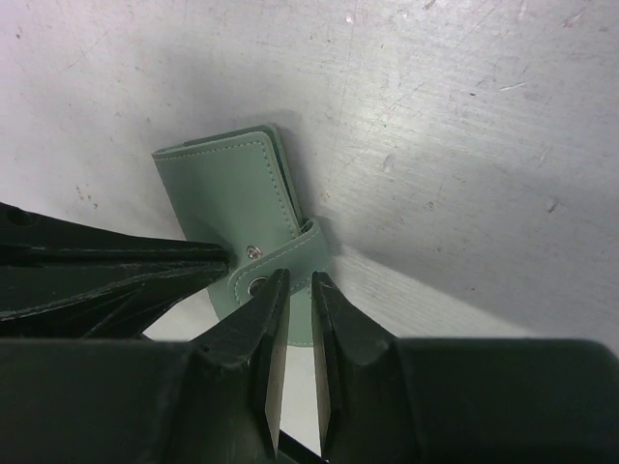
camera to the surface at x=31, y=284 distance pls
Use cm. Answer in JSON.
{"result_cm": 12.4}
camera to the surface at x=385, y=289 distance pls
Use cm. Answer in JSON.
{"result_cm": 16.5}
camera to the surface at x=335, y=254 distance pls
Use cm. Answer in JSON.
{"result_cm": 17.1}
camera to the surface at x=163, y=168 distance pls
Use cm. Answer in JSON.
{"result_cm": 17.9}
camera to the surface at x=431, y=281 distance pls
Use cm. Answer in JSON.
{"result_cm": 15.1}
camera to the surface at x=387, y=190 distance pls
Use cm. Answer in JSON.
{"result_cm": 14.4}
